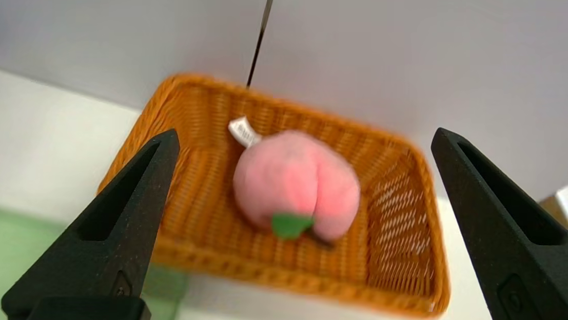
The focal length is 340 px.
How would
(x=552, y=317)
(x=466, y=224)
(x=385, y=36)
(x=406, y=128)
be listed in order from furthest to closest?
(x=406, y=128)
(x=385, y=36)
(x=466, y=224)
(x=552, y=317)

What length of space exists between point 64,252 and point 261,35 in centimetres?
28.2

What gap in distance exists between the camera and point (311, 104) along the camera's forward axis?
1.223 feet

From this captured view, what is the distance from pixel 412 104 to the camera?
35.7 centimetres

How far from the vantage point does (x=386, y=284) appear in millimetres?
326

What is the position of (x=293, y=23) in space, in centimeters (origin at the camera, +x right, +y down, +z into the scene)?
(0.8, -12.4, 30.1)

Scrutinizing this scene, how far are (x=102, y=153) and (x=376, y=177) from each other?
0.320 metres

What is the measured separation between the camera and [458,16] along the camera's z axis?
0.280 m

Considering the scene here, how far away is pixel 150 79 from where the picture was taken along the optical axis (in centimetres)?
37.5

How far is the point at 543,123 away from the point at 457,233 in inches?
6.45

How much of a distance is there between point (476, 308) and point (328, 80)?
1.002 feet

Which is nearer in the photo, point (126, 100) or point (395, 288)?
point (395, 288)

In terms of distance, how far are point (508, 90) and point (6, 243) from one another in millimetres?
488

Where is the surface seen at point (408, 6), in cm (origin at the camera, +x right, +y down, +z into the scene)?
(10.4, -12.8, 27.9)

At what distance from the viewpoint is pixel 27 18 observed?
0.333m

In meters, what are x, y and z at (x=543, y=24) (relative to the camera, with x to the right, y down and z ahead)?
(0.215, -0.112, 0.279)

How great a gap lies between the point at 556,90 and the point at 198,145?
1.229ft

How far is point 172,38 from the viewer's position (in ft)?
1.081

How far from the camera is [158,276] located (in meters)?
0.303

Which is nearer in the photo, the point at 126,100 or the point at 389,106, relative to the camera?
the point at 389,106

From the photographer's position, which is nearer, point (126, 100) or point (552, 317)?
point (552, 317)

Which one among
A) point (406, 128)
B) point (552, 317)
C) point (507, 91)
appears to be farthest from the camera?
point (406, 128)

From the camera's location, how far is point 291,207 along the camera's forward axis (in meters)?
0.286
